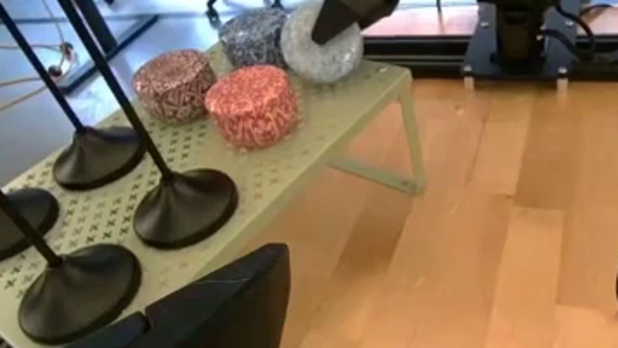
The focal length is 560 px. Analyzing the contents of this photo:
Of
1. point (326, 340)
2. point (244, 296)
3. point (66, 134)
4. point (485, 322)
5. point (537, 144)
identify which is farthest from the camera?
point (66, 134)

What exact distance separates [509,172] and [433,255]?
0.12 m

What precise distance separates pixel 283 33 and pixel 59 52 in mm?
3213

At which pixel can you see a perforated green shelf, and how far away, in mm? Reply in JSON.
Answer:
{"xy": [295, 142], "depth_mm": 421}

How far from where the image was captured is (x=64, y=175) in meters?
0.45

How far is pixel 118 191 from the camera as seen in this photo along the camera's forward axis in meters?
0.43

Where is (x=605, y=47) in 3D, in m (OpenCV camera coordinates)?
(0.347, -0.150, 0.613)

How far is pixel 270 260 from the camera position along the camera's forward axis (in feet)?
0.32

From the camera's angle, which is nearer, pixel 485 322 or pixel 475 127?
pixel 485 322

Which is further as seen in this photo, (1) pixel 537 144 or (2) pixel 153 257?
(1) pixel 537 144

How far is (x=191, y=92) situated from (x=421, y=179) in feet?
0.73

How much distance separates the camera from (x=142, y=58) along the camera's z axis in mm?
3083

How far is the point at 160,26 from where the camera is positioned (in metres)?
3.35

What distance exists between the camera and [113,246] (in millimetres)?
370

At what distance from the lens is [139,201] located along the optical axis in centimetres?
41.8

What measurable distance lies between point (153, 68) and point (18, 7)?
13.524 feet

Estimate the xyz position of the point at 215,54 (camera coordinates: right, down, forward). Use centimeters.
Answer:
(-8.4, -11.1, 54.0)

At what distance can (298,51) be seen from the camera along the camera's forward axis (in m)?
0.45
